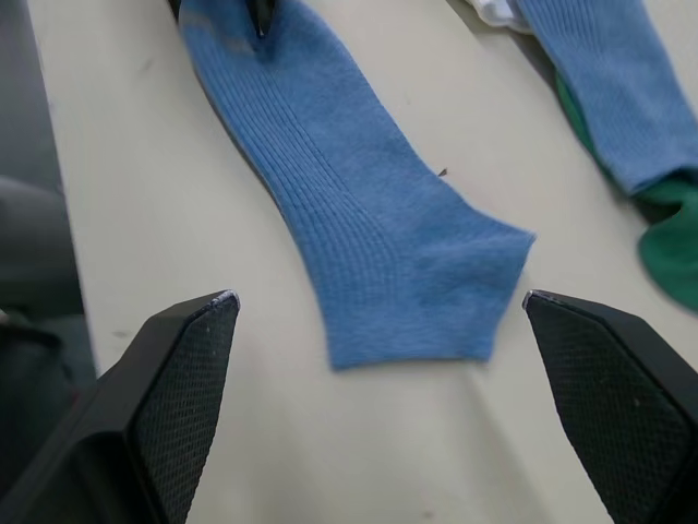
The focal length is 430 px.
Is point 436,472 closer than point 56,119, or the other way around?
point 436,472

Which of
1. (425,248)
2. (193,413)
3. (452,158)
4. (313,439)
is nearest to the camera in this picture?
(193,413)

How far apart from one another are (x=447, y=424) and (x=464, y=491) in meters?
0.021

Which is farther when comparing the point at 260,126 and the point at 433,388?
the point at 260,126

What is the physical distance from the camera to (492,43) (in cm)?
25.7

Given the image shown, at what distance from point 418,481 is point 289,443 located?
0.044 m

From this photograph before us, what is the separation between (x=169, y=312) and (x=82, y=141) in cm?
14.1

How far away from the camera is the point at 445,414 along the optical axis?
0.490 ft

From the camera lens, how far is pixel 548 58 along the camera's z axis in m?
0.261

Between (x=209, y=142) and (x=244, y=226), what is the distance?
0.046 m

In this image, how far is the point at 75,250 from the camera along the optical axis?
158 mm

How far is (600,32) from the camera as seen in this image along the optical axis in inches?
10.09

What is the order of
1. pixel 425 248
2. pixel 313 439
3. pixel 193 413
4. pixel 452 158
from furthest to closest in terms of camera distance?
pixel 452 158 > pixel 425 248 > pixel 313 439 > pixel 193 413

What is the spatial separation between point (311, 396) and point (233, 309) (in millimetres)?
56

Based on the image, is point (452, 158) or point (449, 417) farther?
point (452, 158)

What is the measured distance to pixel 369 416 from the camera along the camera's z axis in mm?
145

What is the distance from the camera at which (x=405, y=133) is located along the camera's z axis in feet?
0.691

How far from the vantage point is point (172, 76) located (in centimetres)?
20.1

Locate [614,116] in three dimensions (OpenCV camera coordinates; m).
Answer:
(0.147, -0.079, 0.233)

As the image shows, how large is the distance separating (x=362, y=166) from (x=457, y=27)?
0.443ft

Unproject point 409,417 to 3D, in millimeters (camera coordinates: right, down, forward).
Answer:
(21, 55, 147)

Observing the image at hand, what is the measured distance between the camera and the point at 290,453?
0.131 m

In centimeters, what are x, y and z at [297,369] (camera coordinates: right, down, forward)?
(-1.8, 3.8, 14.7)
